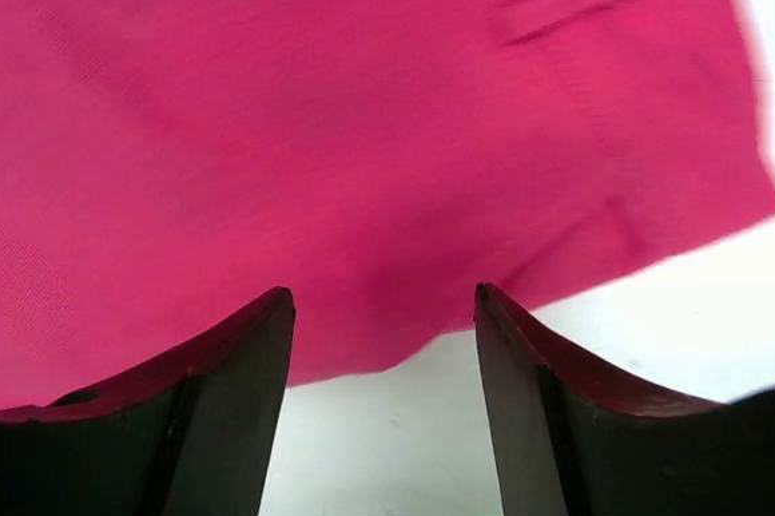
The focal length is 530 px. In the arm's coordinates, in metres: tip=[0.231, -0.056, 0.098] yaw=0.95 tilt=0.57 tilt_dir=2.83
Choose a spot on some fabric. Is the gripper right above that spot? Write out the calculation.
Fabric: pixel (377, 108)
Spot straight below the gripper: (423, 216)
Offset right in the picture ≈ -0.019 m
Offset up in the picture ≈ 0.043 m
Picture right, in the arm's axes = (cos(yaw), sin(yaw)) = (cos(0.95), sin(0.95)) = (0.582, 0.813)
Picture up, in the arm's axes = (-sin(yaw), cos(yaw)) = (-0.813, 0.582)
Move = offset right × picture right + offset up × picture up = -0.019 × (0.582, 0.813) + 0.043 × (-0.813, 0.582) = (-0.046, 0.010) m
New position = tip + move = (0.231, -0.056) + (-0.046, 0.010) = (0.185, -0.046) m
Distance to move = √((-0.046)² + 0.010²) = 0.047 m
Lined up (within 0.02 m)? 0.047 ≥ 0.02, so no
